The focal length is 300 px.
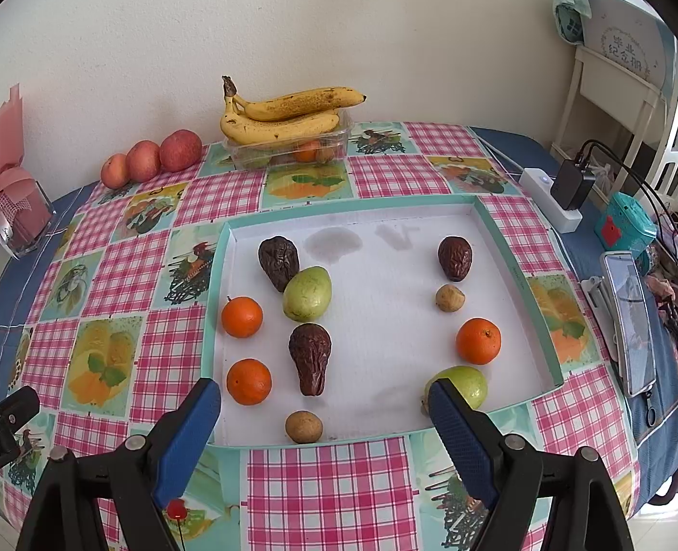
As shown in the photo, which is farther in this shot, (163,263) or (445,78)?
(445,78)

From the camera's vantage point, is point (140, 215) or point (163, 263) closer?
point (163, 263)

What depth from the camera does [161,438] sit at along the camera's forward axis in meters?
0.064

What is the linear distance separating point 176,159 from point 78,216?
0.800 ft

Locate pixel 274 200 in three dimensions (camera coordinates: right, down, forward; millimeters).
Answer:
(-79, -95, 356)

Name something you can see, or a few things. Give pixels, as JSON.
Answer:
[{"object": "card", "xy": [624, 51]}]

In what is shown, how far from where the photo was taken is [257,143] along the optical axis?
0.353 meters

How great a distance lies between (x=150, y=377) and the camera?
22.7 centimetres

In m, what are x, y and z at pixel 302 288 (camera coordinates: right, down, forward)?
(-0.030, 0.010, 0.237)

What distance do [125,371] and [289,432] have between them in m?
0.187

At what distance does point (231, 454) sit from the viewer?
0.615ft

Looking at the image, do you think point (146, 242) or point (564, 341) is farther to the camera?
point (146, 242)

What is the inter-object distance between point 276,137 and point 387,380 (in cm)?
32.8

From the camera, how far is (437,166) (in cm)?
40.7

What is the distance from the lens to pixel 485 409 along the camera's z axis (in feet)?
0.666

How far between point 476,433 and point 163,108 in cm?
63.2

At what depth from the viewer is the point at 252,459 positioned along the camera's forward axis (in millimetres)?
186

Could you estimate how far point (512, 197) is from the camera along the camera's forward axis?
35.1cm
